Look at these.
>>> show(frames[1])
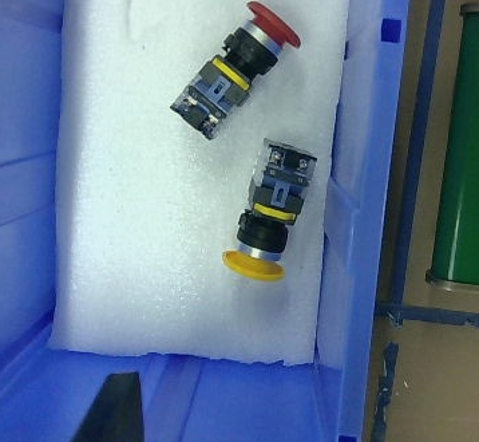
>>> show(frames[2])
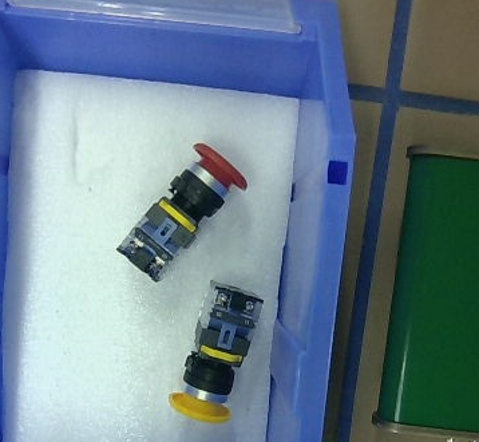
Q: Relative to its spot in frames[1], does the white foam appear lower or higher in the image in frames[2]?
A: lower
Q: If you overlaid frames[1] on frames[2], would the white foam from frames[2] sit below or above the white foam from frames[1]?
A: below
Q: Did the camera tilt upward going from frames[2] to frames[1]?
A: no
